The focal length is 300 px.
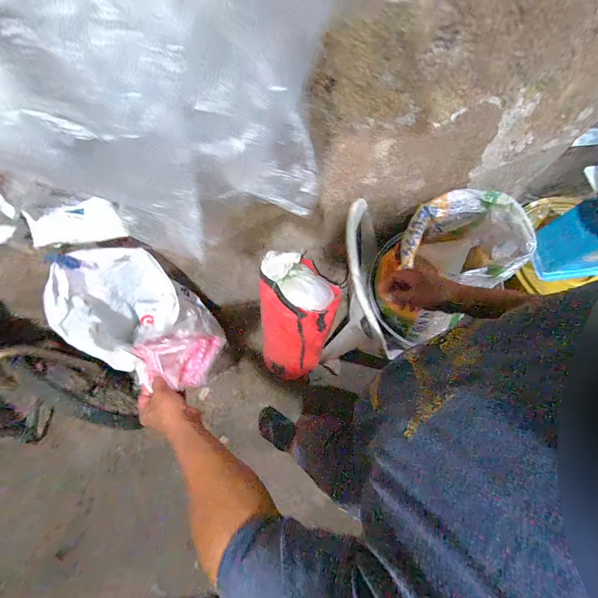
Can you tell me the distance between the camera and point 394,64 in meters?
0.52

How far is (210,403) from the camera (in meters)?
1.32

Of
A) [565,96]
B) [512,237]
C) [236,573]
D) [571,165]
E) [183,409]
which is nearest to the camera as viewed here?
[236,573]

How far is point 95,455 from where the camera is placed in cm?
107.1

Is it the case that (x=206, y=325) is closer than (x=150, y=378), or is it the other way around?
(x=150, y=378)

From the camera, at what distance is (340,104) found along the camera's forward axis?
1.882ft

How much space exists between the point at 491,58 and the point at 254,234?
2.069 feet

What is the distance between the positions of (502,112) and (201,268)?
2.995ft

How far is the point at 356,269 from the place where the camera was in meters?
0.66

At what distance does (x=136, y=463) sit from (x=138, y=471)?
0.101 ft

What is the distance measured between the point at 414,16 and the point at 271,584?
2.349 feet

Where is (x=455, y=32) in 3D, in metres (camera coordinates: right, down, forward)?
(0.245, -0.419, 0.495)

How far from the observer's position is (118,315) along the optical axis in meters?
1.05

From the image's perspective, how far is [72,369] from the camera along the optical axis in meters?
1.02

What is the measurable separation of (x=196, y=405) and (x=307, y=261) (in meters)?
0.80

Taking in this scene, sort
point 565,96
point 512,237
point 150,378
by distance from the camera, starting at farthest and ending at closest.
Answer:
point 512,237 → point 565,96 → point 150,378

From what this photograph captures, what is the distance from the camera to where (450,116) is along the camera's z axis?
64.3cm

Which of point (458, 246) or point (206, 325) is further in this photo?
point (206, 325)

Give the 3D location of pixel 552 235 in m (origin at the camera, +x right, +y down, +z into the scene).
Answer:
(0.755, -0.186, 0.913)

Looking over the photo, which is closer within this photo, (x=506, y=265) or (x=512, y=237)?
(x=506, y=265)

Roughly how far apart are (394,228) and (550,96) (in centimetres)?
42.4

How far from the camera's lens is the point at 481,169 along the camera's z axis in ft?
2.65

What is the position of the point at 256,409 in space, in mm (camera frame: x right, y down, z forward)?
(-202, 515, 1382)
